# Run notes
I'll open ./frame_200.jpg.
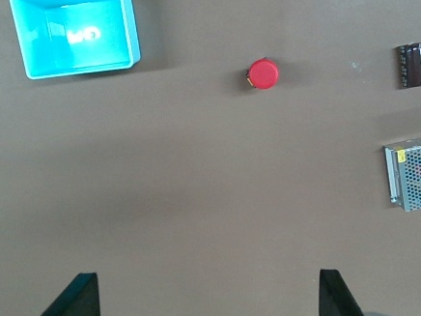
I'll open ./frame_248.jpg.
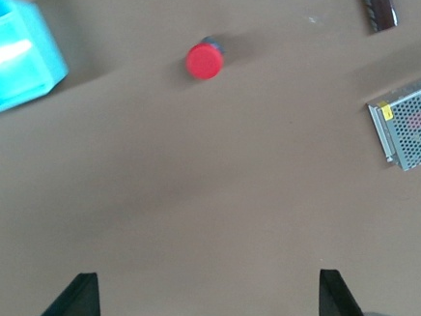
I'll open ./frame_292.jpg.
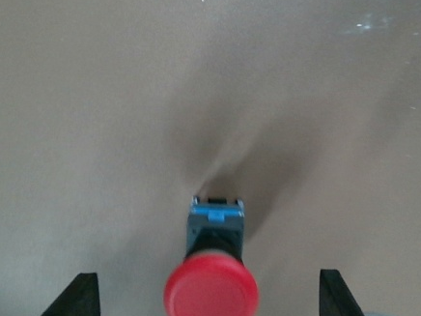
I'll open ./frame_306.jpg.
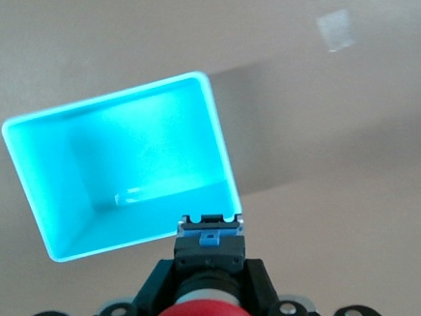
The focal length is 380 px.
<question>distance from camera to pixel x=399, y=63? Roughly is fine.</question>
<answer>304 mm</answer>
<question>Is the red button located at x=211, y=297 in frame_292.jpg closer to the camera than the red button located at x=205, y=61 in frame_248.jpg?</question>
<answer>yes</answer>
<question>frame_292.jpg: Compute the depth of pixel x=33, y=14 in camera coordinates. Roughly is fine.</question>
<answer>200 mm</answer>
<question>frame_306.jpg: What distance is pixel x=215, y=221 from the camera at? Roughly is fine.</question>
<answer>176 mm</answer>
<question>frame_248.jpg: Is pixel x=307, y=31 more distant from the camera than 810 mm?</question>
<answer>no</answer>
